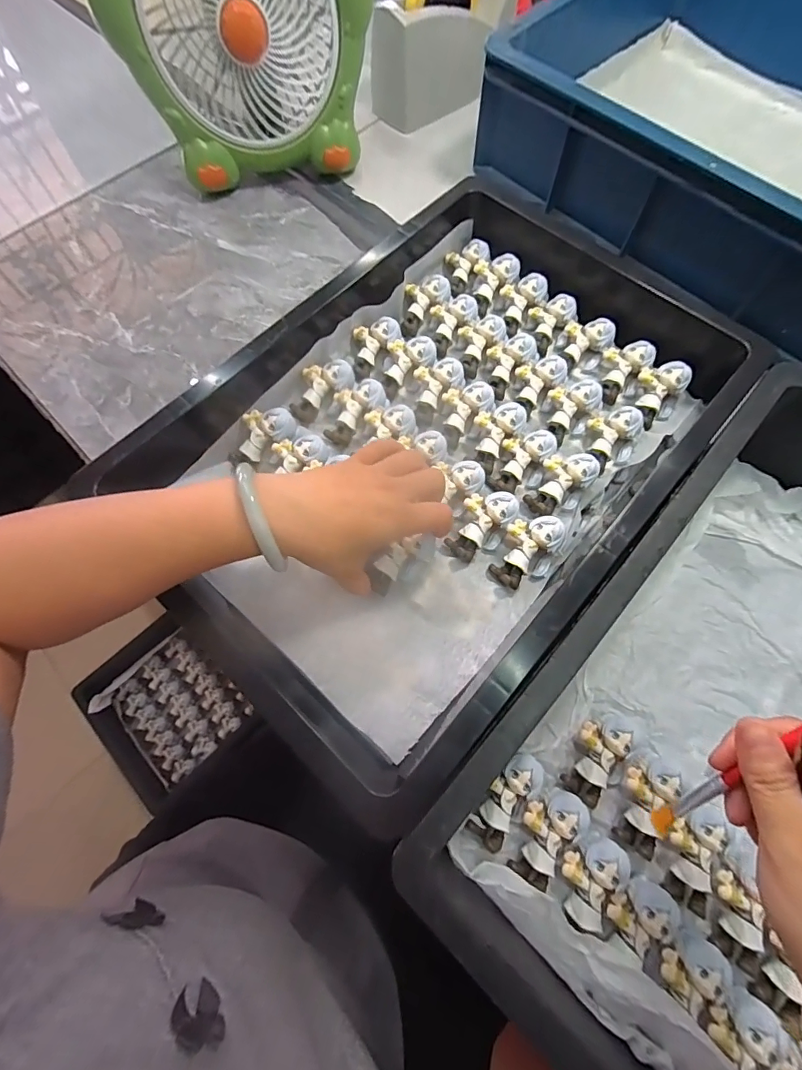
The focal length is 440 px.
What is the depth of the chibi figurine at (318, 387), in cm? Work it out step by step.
Opposite edges: (291, 411), (346, 361)
Physical span ≈ 6.5 cm
Span in pixels = sqrt((346 - 291)^2 + (411 - 361)^2) = 74 px
Distance = focal length * physical span / span in pixels = 440 * 6.5 / 74 = 38.6 cm
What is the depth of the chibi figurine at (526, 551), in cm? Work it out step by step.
Opposite edges: (561, 520), (500, 585)
Physical span ≈ 6.8 cm
Span in pixels = sqrt((561 - 500)^2 + (585 - 520)^2) = 89 px
Distance = focal length * physical span / span in pixels = 440 * 6.8 / 89 = 33.6 cm
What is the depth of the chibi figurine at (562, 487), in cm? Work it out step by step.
Opposite edges: (534, 514), (595, 458)
Physical span ≈ 6.7 cm
Span in pixels = sqrt((595 - 534)^2 + (514 - 458)^2) = 83 px
Distance = focal length * physical span / span in pixels = 440 * 6.7 / 83 = 35.5 cm
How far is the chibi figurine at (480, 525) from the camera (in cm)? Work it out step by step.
Opposite edges: (451, 556), (513, 495)
Physical span ≈ 6.8 cm
Span in pixels = sqrt((513 - 451)^2 + (556 - 495)^2) = 87 px
Distance = focal length * physical span / span in pixels = 440 * 6.8 / 87 = 34.4 cm
